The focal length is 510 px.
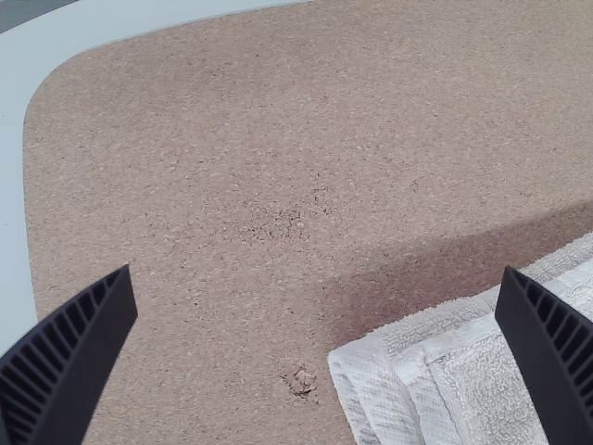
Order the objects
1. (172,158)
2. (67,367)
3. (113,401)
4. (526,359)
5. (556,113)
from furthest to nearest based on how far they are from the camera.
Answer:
(556,113) → (172,158) → (113,401) → (526,359) → (67,367)

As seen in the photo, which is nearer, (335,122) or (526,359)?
(526,359)

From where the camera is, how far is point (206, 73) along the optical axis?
0.788 feet

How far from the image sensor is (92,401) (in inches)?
3.78

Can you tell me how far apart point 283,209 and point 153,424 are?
0.115 metres

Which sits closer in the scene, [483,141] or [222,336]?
[222,336]

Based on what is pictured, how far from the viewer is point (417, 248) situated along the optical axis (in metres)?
0.229

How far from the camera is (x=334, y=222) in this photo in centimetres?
22.9

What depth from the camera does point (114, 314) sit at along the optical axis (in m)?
0.114

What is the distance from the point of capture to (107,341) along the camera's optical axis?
0.108 meters

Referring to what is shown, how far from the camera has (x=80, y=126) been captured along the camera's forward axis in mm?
230

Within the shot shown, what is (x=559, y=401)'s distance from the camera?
90 millimetres

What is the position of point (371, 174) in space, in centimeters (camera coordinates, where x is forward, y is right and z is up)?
(23.5, 2.4, 2.6)

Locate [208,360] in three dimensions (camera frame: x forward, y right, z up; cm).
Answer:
(21.1, -4.8, -5.6)

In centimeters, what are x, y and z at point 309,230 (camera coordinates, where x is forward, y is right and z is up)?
(22.7, -0.4, 0.0)

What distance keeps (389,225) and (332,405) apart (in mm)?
85

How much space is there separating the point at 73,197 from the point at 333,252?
0.128 metres

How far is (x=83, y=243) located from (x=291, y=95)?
12.3 centimetres

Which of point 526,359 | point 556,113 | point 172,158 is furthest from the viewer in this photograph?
point 556,113

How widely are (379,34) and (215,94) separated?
9.2cm

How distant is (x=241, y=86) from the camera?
24.0 cm

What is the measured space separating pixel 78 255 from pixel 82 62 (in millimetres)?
107

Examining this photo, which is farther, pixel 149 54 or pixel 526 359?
pixel 149 54
